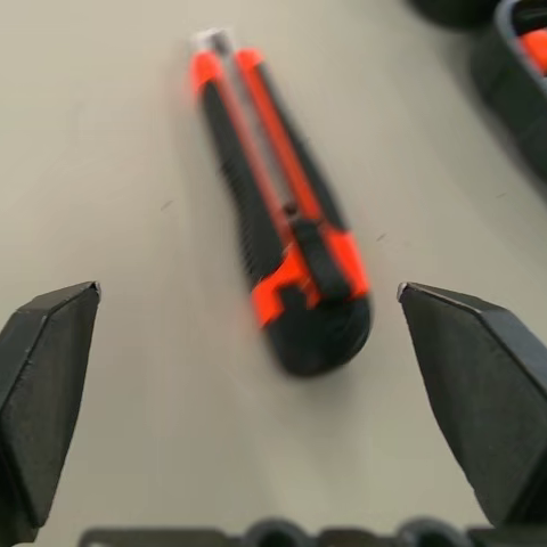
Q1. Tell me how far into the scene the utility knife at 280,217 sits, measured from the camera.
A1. 15 centimetres

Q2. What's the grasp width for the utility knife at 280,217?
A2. 4 centimetres

